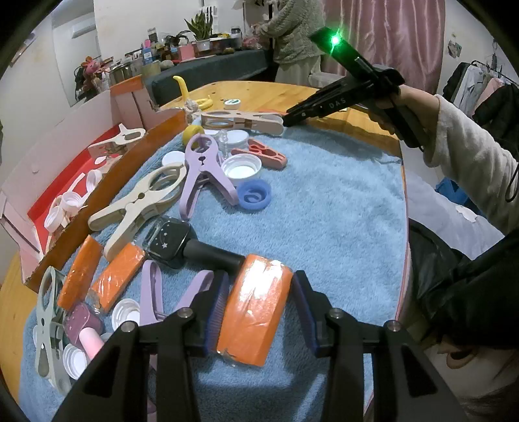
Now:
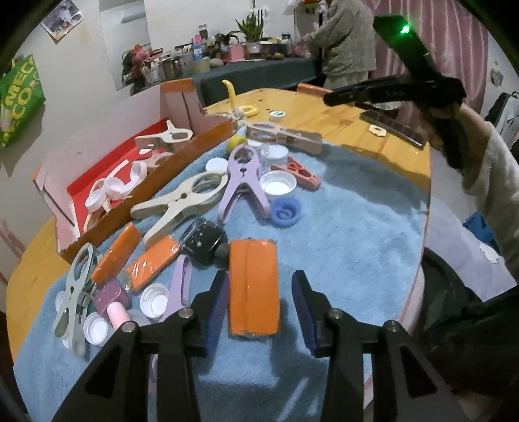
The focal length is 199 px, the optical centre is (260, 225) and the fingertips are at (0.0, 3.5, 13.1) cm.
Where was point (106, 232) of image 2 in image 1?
[67, 251]
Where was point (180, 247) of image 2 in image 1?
[145, 253]
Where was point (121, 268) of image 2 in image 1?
[87, 289]
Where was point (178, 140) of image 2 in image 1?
[131, 140]
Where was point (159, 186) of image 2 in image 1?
[114, 190]
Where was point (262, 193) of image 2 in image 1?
[226, 179]
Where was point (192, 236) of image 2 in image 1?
[156, 238]
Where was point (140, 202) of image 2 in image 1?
[97, 211]
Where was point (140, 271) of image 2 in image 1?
[106, 287]
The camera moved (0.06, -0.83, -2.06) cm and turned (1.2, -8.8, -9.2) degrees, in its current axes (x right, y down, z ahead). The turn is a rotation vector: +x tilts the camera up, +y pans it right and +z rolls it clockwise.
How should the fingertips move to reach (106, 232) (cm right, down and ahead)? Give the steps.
In image 1: (67, 251)
Lens distortion: too large to triangulate
Depth ~ 16.8 cm
Right of the camera ~ -16.6 cm
Down from the camera ~ 0.7 cm
From the fingertips = (right, down, depth) - fingertips = (-16.6, 0.7, 16.8) - (0.0, 3.5, 13.1) = (-16.6, -2.8, 3.7) cm
If I closed now, would that point be between the fingertips? no
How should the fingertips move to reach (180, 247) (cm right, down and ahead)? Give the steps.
In image 1: (145, 253)
Lens distortion: too large to triangulate
Depth ~ 16.4 cm
Right of the camera ~ -6.9 cm
Down from the camera ~ 2.0 cm
From the fingertips = (right, down, depth) - fingertips = (-6.9, 2.0, 16.4) - (0.0, 3.5, 13.1) = (-6.9, -1.5, 3.3) cm
If I closed now, would that point be between the fingertips? no
